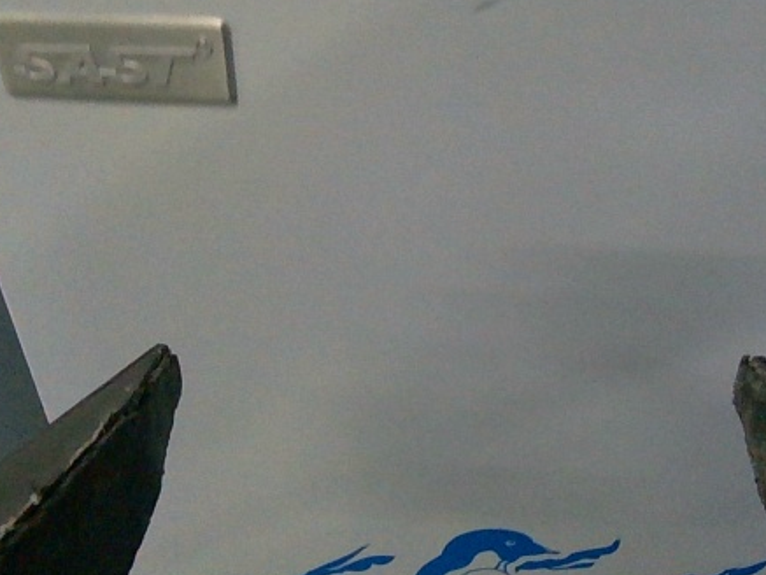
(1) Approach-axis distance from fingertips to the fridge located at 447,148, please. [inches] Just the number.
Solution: 4.8
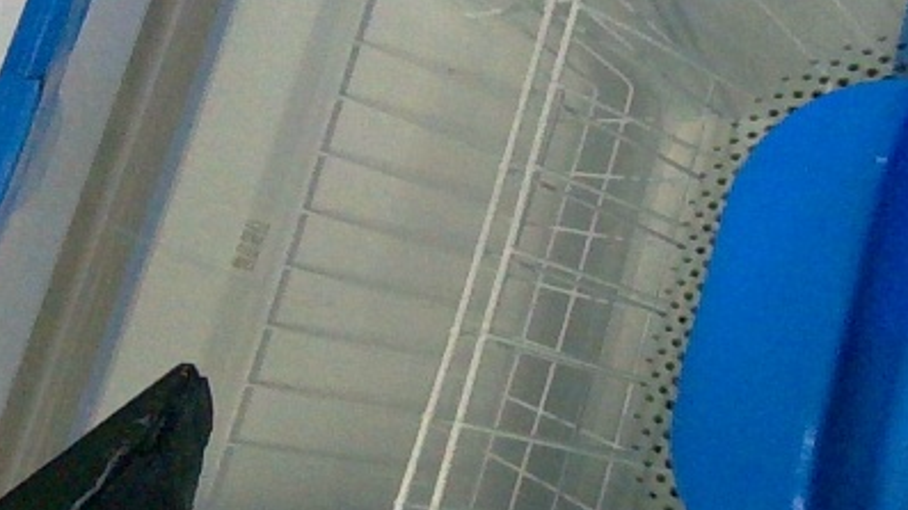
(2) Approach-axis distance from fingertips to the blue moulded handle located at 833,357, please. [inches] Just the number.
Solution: 0.5
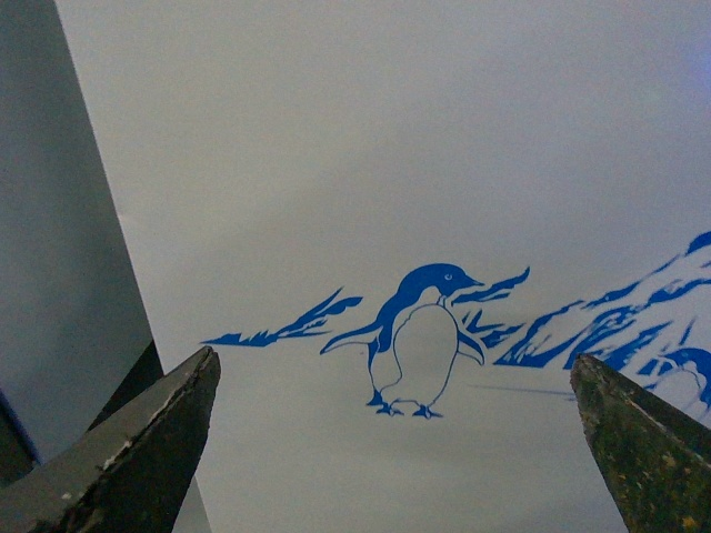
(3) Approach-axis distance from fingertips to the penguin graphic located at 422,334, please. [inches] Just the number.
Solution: 4.7
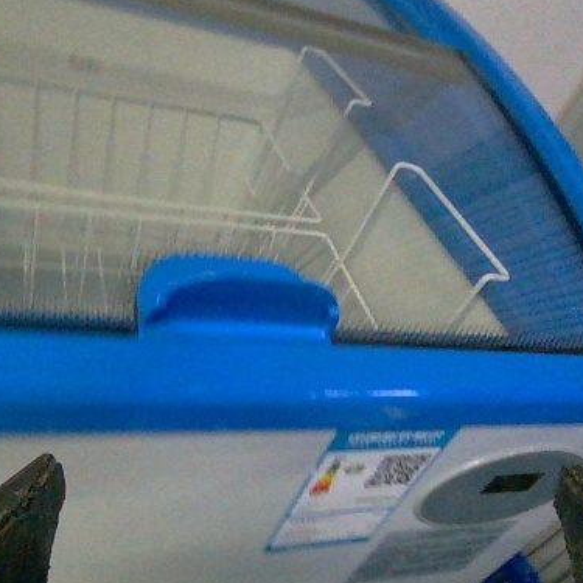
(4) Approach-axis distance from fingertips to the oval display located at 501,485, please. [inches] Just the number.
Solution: 6.8
